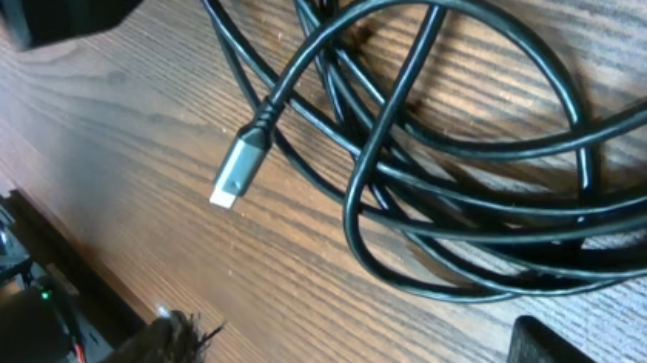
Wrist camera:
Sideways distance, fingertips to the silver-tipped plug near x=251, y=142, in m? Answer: It's 0.035 meters left.
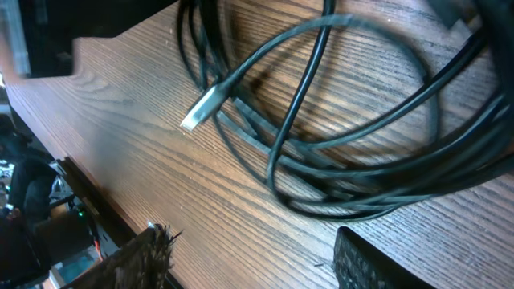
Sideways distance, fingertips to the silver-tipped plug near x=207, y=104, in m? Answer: It's 0.032 meters left.
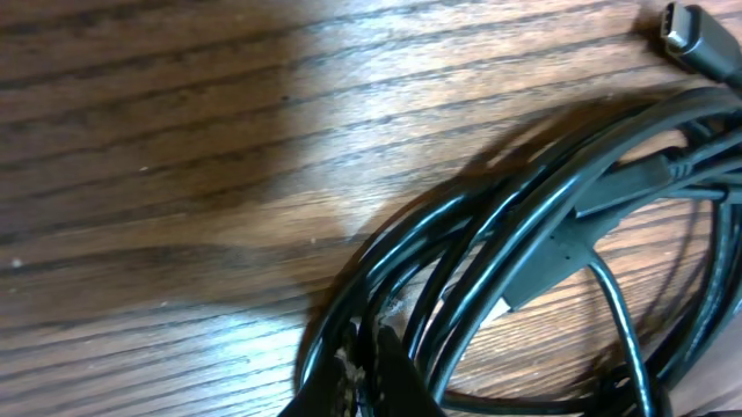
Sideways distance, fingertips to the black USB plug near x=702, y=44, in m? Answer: It's 0.081 meters right.
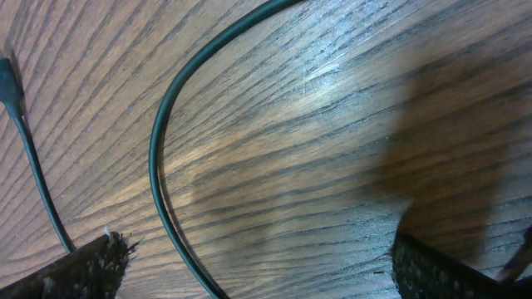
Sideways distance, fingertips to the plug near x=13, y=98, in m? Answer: It's 0.148 meters left.
